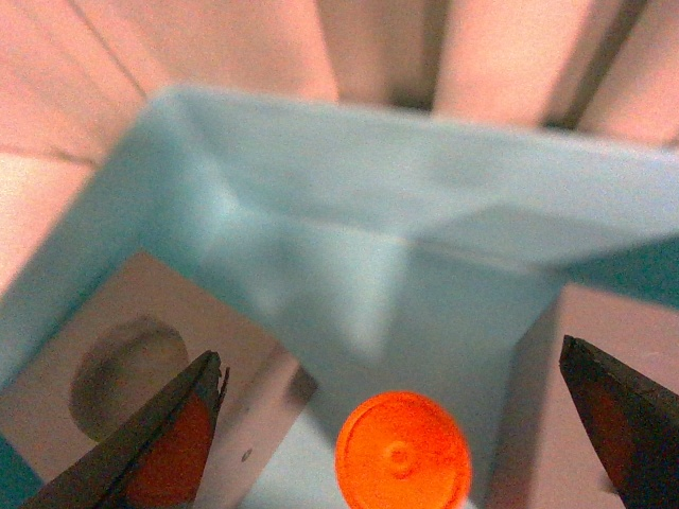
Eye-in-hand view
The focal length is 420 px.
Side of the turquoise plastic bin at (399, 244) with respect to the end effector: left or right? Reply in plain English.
Horizontally, the turquoise plastic bin at (399, 244) is offset from the gripper to the right.
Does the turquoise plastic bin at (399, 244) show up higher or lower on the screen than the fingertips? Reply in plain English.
The turquoise plastic bin at (399, 244) is higher in the image.
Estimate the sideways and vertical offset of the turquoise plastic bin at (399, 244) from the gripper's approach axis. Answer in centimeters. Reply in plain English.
The alignment correction needed for the turquoise plastic bin at (399, 244) in the gripper's frame is 2.8cm right and 5.4cm down.
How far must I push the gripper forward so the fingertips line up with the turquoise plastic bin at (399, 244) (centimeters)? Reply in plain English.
Ignoring sideways offset, the turquoise plastic bin at (399, 244) is ahead of the fingertips along the approach axis by 15.6cm.
